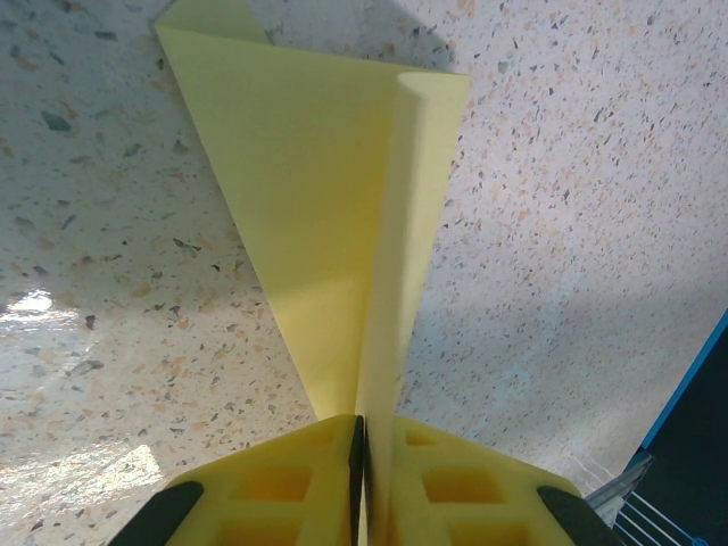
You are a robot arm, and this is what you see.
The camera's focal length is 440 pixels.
Query: I'd like to know which is nearer the camera: pixel (x=573, y=89) or pixel (x=221, y=308). Reply in plain English.
Result: It looks like pixel (x=221, y=308) is nearer.
Query: Which is the more distant of pixel (x=305, y=125) and pixel (x=68, y=142)? Reply in plain English.
Result: Pixel (x=305, y=125), I'd say.
Query: I wonder if pixel (x=218, y=407) is further away from the camera than pixel (x=557, y=346). Write 1 for yes and 0 for no.
Result: 0
Query: Tell me the distance between pixel (x=181, y=174) and pixel (x=573, y=89). Roughly is fine. Reply in plain English.
Result: Around 14 centimeters, point to point.
Query: Tell me how far into the scene pixel (x=181, y=174) sits, measured from the camera. Roughly is fine. Reply in plain English.
Result: 9 centimeters, roughly.
